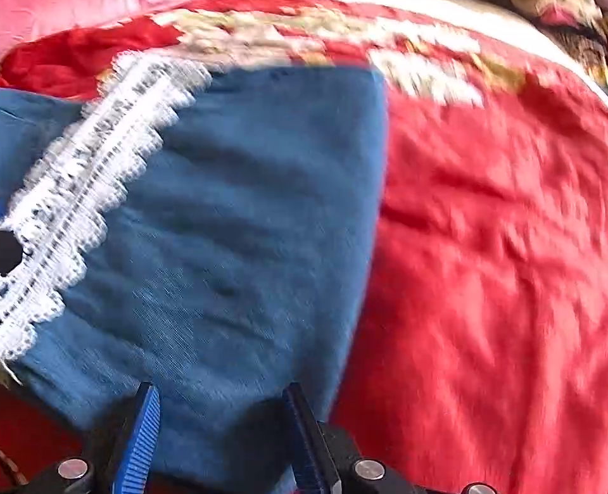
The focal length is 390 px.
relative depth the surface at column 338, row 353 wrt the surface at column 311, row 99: -8 centimeters.
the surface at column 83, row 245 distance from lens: 14 centimeters.
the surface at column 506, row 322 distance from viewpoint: 14 centimeters.
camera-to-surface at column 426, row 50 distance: 38 centimeters.
